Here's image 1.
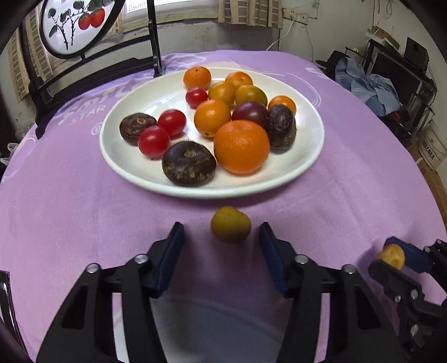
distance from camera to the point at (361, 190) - 5.5 inches
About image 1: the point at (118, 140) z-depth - 6.2 inches
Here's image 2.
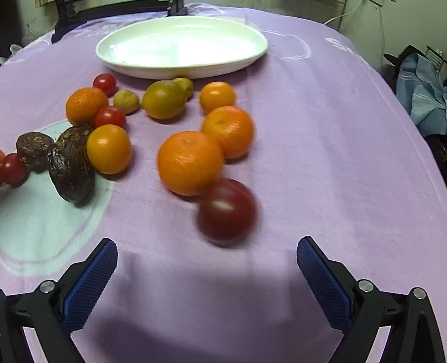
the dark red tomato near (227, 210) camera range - 4.6 inches
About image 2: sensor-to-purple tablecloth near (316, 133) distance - 8.0 inches
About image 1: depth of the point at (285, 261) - 3.0 inches
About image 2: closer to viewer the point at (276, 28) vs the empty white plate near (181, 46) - the empty white plate near (181, 46)
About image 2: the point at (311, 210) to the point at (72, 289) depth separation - 3.6 inches
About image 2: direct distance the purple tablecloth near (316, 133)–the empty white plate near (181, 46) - 9.8 inches
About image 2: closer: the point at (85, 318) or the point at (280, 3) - the point at (85, 318)
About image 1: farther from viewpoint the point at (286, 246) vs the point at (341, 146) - the point at (341, 146)
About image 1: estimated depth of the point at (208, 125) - 6.1 inches
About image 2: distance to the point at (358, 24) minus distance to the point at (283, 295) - 25.5 inches
